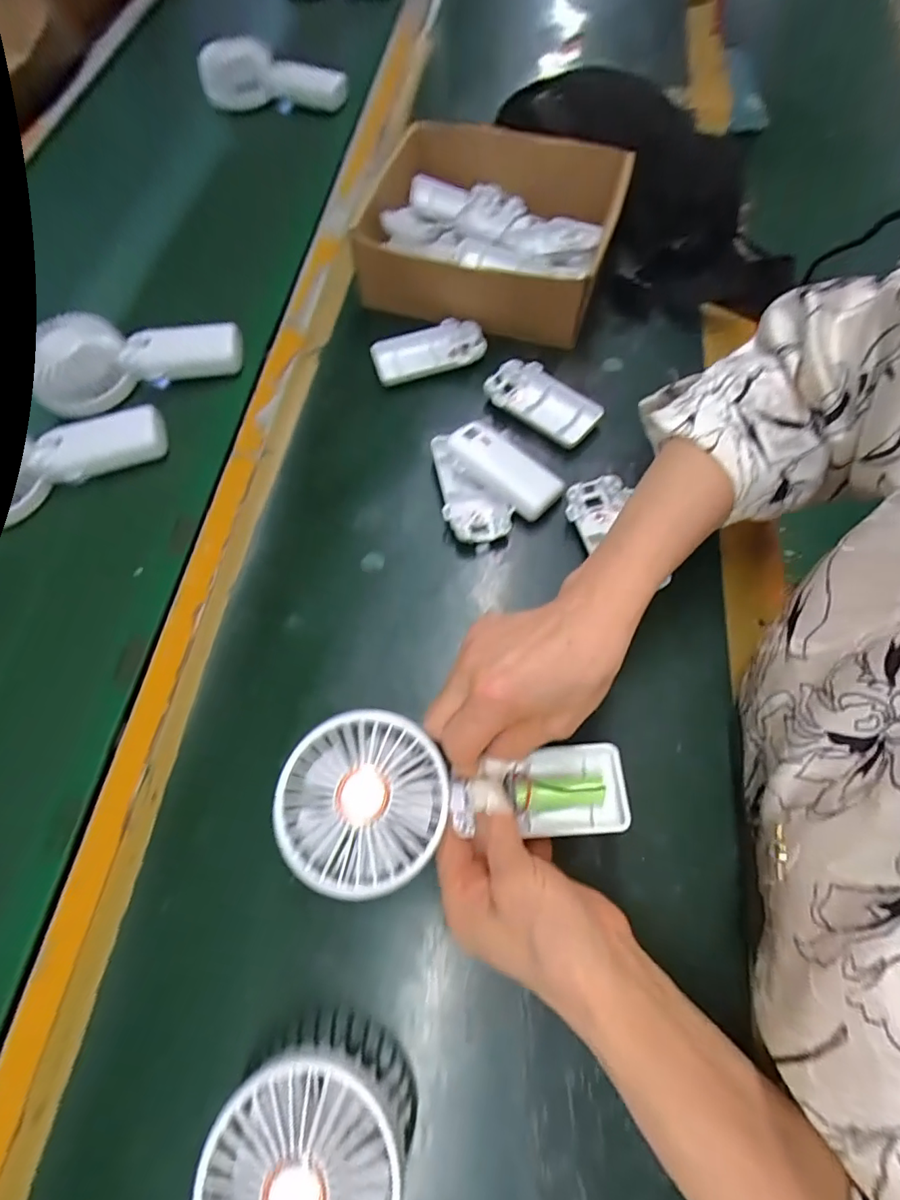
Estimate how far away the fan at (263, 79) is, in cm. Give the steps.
Endpoints: (198, 74), (346, 74)
Actual size ≈ 18.7 cm
Size in the image = 346 − 198 = 148 px
Focal length ≈ 510 px
Distance = focal length × actual size / size in the image = 510 × 18.7 / 148 = 64.4 cm
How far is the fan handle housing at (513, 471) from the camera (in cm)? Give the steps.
Endpoints: (452, 432), (550, 507)
Actual size ≈ 9.5 cm
Size in the image = √((550 − 452)² + (507 − 432)²) = 123 px
Distance = focal length × actual size / size in the image = 510 × 9.5 / 123 = 39.4 cm
